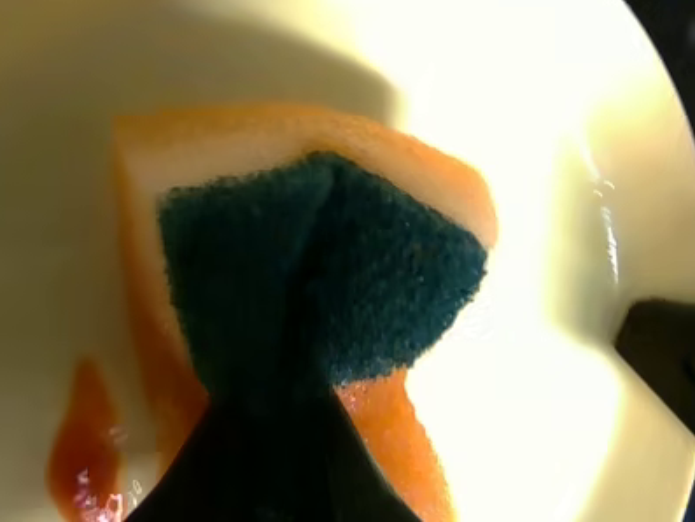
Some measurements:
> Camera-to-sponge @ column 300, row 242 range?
Around 4.0in
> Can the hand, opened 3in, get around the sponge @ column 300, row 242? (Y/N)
Y
